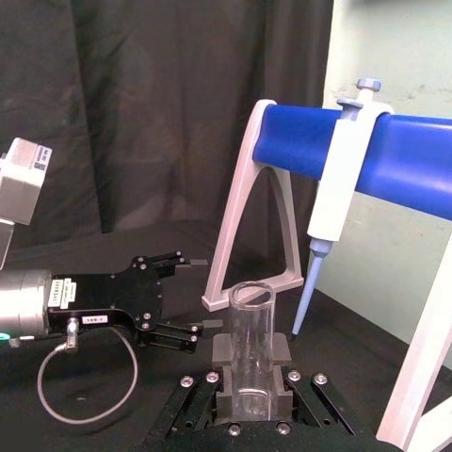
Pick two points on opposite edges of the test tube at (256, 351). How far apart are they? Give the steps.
Real span: about 1.5 cm
Endpoints: (232, 351), (272, 351)
Span in pixels = 272 - 232 = 40 px
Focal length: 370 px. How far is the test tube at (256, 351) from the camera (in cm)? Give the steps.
Distance = focal length * real span / span in pixels = 370 * 1.5 / 40 = 13.9 cm
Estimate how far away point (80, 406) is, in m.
0.353
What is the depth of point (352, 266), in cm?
87.1
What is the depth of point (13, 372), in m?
0.393
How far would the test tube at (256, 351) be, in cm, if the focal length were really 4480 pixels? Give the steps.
Distance = focal length * real span / span in pixels = 4480 * 1.5 / 40 = 168.0 cm
